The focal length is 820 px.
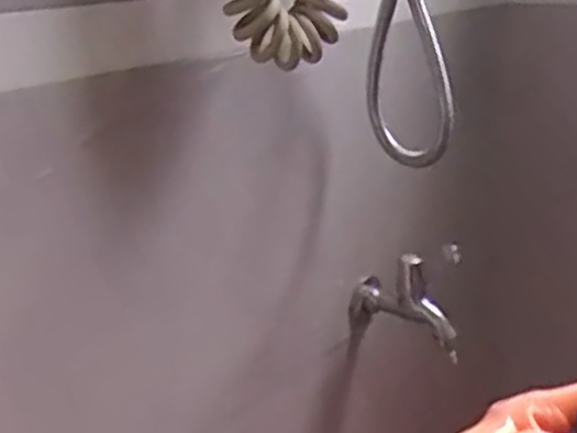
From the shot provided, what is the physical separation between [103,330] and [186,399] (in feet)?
0.333

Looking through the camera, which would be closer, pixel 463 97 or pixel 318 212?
pixel 318 212

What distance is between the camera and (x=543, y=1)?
897 millimetres

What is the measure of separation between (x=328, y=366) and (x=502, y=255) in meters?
0.302

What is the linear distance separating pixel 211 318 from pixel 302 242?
0.410 ft

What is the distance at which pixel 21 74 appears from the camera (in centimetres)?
51.4

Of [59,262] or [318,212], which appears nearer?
[59,262]

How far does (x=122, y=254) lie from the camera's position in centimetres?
59.0

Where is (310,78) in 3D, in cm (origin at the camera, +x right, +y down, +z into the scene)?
(1.9, -12.1, 70.4)

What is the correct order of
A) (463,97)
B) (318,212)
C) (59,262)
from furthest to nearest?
(463,97) > (318,212) > (59,262)

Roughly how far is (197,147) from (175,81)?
5.9 cm

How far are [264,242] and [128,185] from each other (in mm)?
157

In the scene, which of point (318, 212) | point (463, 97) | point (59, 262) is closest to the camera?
point (59, 262)

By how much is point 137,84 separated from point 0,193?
0.126 m

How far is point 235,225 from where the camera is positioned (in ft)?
2.232

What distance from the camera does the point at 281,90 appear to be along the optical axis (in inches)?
27.14

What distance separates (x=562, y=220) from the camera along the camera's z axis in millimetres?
965

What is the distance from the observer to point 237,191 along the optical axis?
67.8 centimetres

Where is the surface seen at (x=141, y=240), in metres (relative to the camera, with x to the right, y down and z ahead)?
(-0.106, 0.015, 0.602)

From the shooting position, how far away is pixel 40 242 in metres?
0.535

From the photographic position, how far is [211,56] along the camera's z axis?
62.2 centimetres

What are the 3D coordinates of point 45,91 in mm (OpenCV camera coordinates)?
(-154, -80, 518)
